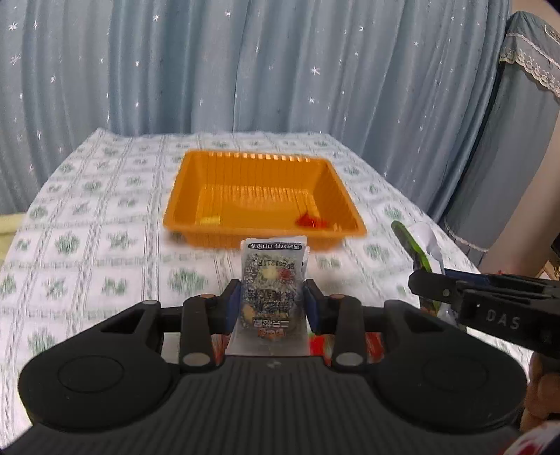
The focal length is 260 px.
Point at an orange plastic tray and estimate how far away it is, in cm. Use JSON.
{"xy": [226, 198], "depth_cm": 46.6}
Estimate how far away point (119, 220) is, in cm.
37.8
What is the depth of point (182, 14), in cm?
55.5
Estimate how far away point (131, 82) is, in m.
0.598
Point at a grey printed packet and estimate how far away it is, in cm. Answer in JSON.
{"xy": [273, 264], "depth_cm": 15.4}
